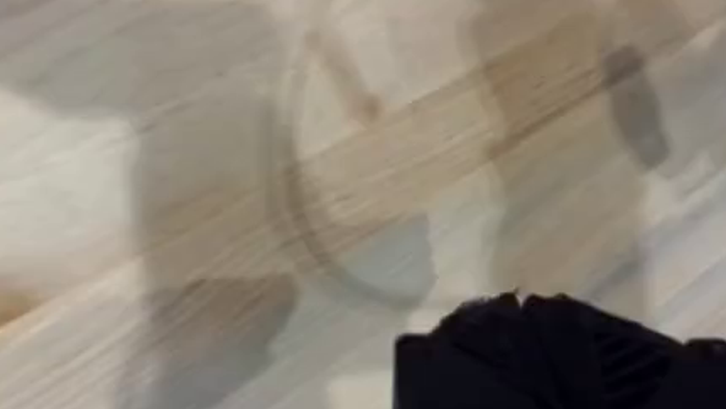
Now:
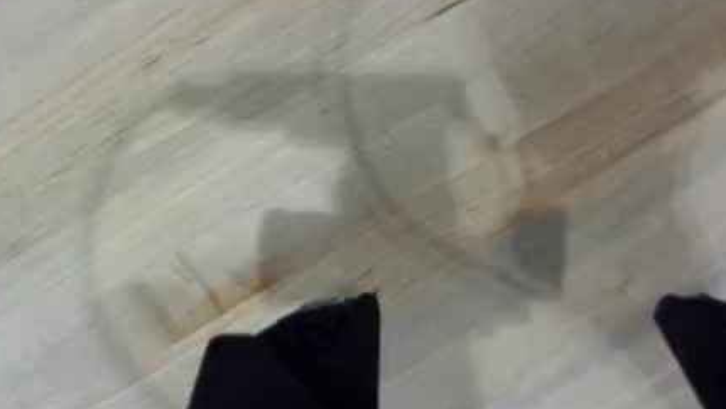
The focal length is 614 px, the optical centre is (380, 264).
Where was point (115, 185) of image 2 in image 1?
out of view
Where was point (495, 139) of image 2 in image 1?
[375, 101]
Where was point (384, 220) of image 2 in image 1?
[219, 208]
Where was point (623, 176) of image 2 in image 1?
[520, 164]
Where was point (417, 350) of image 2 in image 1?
[263, 392]
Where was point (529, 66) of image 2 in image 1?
[423, 7]
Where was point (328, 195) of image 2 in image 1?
[130, 165]
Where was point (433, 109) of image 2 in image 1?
[295, 49]
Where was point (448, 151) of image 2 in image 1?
[314, 112]
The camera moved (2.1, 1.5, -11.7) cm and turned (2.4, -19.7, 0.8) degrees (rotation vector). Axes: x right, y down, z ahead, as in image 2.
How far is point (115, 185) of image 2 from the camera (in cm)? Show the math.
Same point in image 1: out of view, so can't triangulate
Depth: about 36.1 cm
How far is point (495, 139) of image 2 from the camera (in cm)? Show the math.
Same point in image 1: (375, 101)
Lens distortion: small
Without the rotation = (375, 101) rotated by (-2.4, 19.7, -0.8) degrees = (591, 118)
Parallax in x = 591 - 495 = 96 px
Pixels from centre = 591 - 380 = 211 px
Depth = (focal length * move right - pixels from centre * move ahead) / parallax = (614 * 2.1 - 211 * (-11.7)) / 96 = (1289.4 - (-2468.7)) / 96 = 3758.1 / 96 = 39.1 cm
